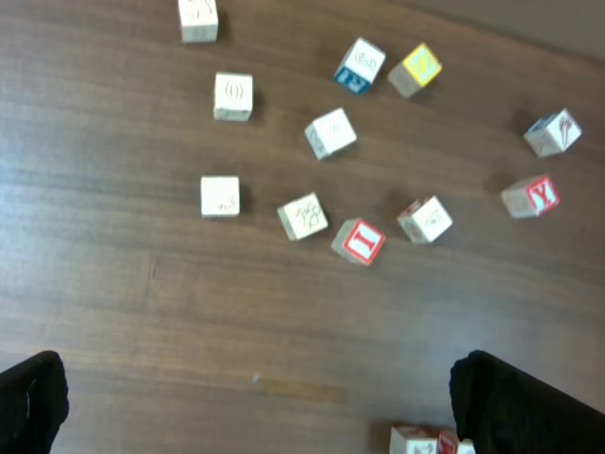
If I'm looking through this camera, how far away is the spot at pixel (363,30) (inches)? Tell me briefly.
Around 15.9 inches.
How far off is the spot at pixel (262,279) from whoever took this picture (inches)? Tell me briefly.
14.3 inches or so.
Can you measure the spot at pixel (594,318) to the spot at pixel (463,177) (inches)? Tell me briefly.
~8.1 inches
Tell me the distance from the viewpoint to the spot at pixel (569,126). (in inches) Tell me briefly.
Looks like 16.4 inches.
Where along the depth axis is the spot at pixel (446,304), counting from the camera (inches)? Answer in a sentence.
It's roughly 16.0 inches from the lens.
Determine the distance from the spot at pixel (262,279) to the spot at pixel (446,304). (in inches) Tell me briefly.
Best guess: 7.2 inches.
Distance of the spot at pixel (569,126) relative to the spot at pixel (363,30) (inches)? Answer in a sentence.
My estimate is 8.7 inches.
